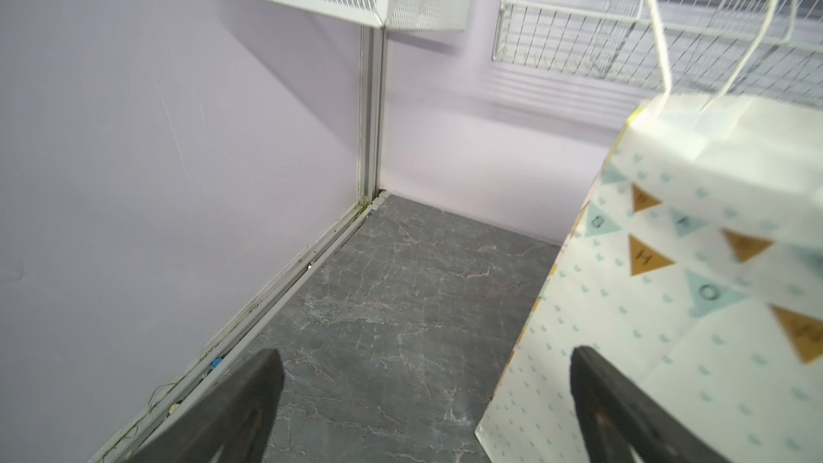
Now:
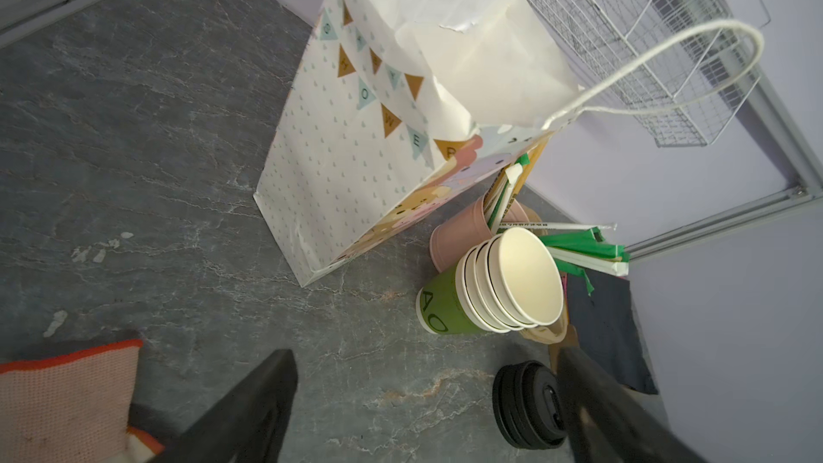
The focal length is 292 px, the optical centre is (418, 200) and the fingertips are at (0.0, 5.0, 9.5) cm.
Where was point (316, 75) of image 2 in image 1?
[585, 279]
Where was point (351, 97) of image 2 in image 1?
[670, 299]
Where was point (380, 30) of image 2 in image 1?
[759, 200]
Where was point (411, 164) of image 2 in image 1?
out of view
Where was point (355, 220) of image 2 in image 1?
out of view
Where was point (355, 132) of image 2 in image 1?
[696, 352]
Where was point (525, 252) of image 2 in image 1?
out of view
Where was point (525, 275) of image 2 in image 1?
out of view
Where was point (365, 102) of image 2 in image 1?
[713, 304]
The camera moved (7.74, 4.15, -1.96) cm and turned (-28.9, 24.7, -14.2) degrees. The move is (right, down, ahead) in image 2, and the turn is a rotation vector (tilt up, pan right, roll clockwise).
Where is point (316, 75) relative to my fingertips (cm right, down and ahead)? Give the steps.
Same point in image 1: (585, 279)
Lens distortion: small
With the camera's turn undone = (585, 279) rotated by (28.9, -24.7, 14.2) degrees = (438, 146)
Disparity in x = 438 - 316 = 122 px
Pixels from centre = 438 - 418 = 20 px
Depth = (focal length * move right - pixels from centre * move ahead) / disparity = (292 * 7.74 - 20 * (-1.96)) / 122 = (2260.08 - (-39.2)) / 122 = 2299.28 / 122 = 18.8 cm
Right of the camera ~ -6.6 cm
Down from the camera ~ -7.6 cm
Offset = (right, down, depth) - fingertips = (-6.6, -7.6, 18.8) - (0.0, 5.0, 9.5) = (-6.6, -12.6, 9.3) cm
Is that point where the fingertips would close? no
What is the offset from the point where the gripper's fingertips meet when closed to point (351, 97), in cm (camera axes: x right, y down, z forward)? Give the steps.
Same point in image 1: (670, 299)
Lens distortion: small
With the camera's turn undone = (670, 299) rotated by (28.9, -24.7, 14.2) degrees = (487, 173)
Disparity in x = 487 - 351 = 136 px
Pixels from centre = 487 - 418 = 69 px
Depth = (focal length * move right - pixels from centre * move ahead) / disparity = (292 * 7.74 - 69 * (-1.96)) / 136 = (2260.08 - (-135.24)) / 136 = 2395.32 / 136 = 17.6 cm
Right of the camera ~ -4.1 cm
Down from the camera ~ -5.9 cm
Offset = (right, down, depth) - fingertips = (-4.1, -5.9, 17.6) - (0.0, 5.0, 9.5) = (-4.1, -10.9, 8.1) cm
Is that point where the fingertips would close? no
